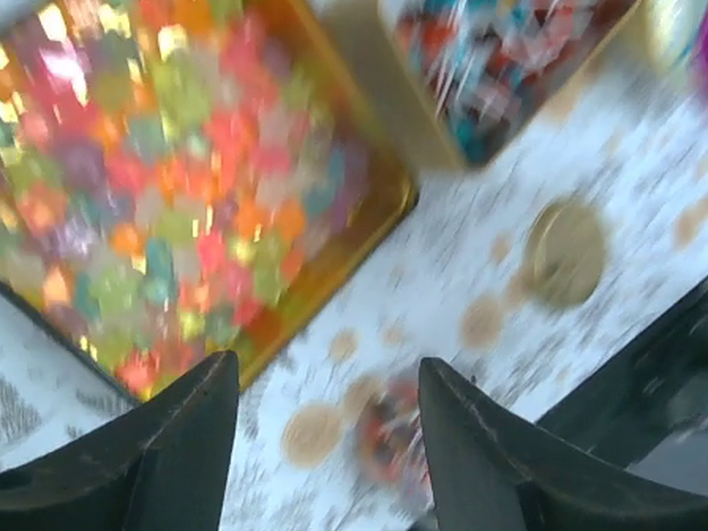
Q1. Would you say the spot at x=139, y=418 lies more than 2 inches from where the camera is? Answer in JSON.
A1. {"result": true}

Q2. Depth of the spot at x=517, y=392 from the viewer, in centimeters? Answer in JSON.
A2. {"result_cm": 47.2}

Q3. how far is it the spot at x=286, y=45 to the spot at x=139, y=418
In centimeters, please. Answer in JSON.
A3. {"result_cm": 23.8}

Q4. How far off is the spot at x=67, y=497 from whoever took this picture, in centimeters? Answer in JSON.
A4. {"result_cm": 6.2}

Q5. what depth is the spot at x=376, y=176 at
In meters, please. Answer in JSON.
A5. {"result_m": 0.334}

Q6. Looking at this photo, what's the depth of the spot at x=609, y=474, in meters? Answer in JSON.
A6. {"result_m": 0.079}

